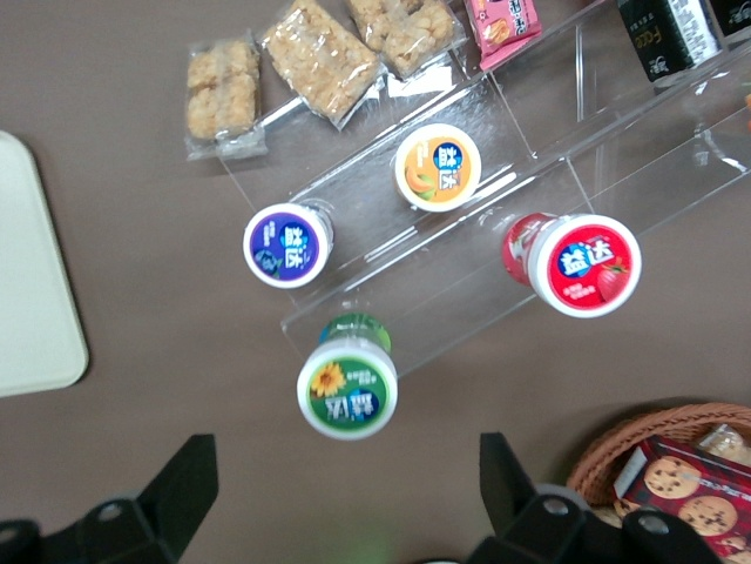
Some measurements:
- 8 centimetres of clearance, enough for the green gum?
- Yes
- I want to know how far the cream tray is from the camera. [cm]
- 46.9 centimetres
